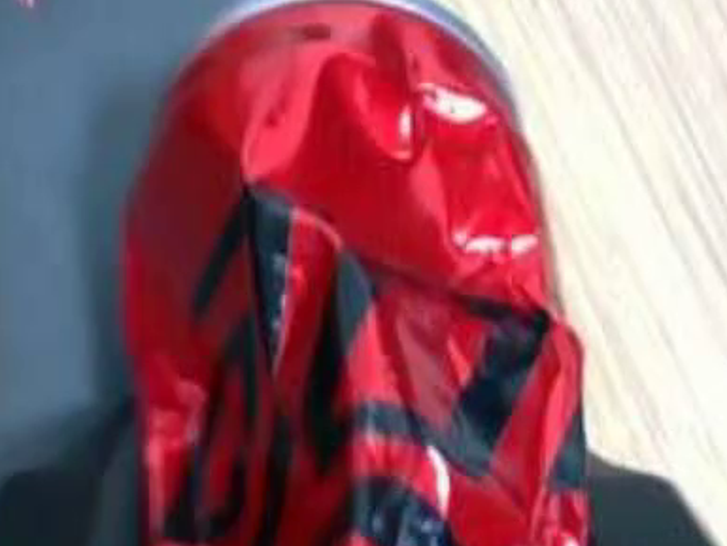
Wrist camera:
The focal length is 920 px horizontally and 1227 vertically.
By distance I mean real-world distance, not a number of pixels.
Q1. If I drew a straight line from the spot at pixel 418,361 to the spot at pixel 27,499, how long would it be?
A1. 4.6 centimeters

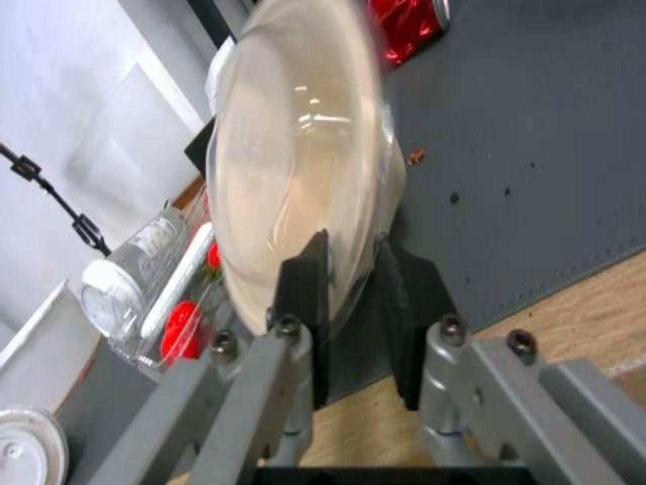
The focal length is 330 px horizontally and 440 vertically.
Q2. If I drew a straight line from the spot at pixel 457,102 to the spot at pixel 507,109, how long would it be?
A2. 4.8 centimeters

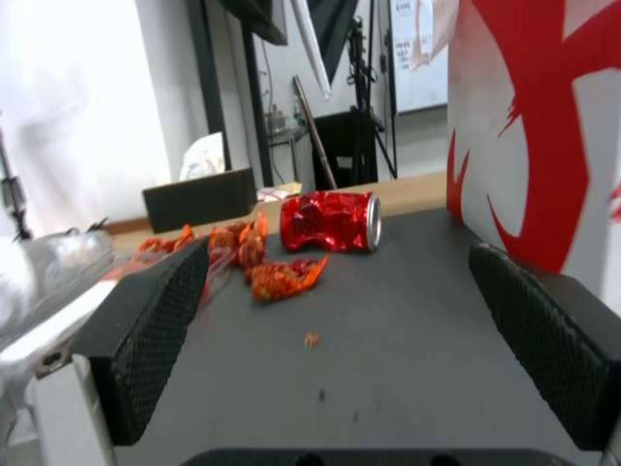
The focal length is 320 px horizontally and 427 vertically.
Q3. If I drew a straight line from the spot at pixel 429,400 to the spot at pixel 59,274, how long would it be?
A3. 48.1 centimeters

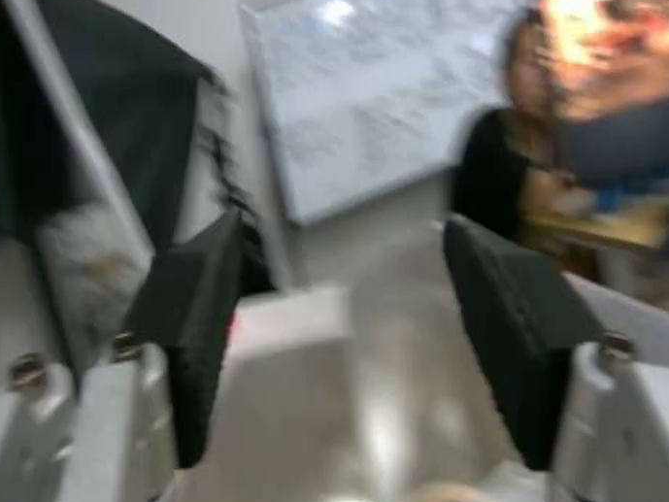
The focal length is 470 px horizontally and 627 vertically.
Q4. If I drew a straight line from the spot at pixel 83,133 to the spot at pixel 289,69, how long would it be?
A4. 149.0 centimeters

